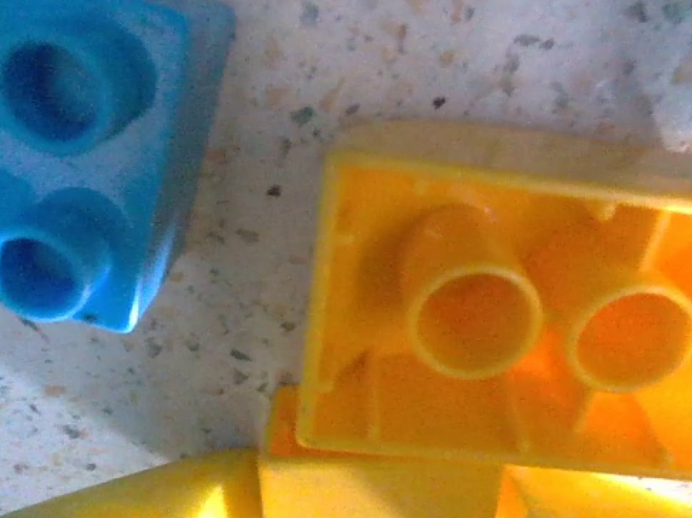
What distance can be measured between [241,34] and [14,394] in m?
0.06

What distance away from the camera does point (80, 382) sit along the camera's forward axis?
0.273 ft

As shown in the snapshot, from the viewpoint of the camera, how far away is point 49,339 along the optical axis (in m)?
0.08

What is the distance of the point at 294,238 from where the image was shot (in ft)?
0.24

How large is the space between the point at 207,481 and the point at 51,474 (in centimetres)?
3.5

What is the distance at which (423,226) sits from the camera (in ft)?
0.18

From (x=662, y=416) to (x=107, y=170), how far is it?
0.211 feet

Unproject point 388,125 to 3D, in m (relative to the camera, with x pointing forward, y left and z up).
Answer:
(0.061, -0.005, 0.015)

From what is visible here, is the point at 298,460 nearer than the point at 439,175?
No

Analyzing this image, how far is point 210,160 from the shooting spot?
0.07 m

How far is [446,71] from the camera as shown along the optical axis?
2.47 inches

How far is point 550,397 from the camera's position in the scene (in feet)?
0.20

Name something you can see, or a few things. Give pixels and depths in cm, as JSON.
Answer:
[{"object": "bright blue brick", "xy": [40, 145], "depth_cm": 4.5}, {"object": "orange-yellow upturned brick", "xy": [546, 330], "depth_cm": 5.7}]

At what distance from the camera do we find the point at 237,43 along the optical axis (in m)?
0.06

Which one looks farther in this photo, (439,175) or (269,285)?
(269,285)

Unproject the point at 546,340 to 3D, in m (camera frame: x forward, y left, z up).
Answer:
(0.060, -0.022, -0.009)

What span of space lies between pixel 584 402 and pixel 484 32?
1.65 inches
